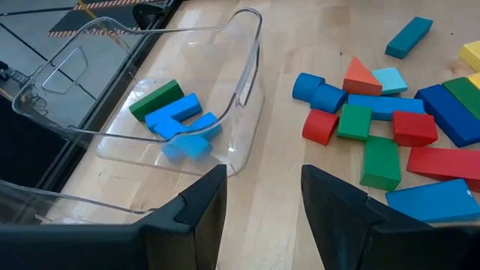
Vertical direction in the photo, the long green block at (380,173) to the short blue block at (328,98): up.
Direction to move the gripper sideways, toward the long green block at (380,173): right.
Relative to the short blue block at (328,98), the gripper is on the left.
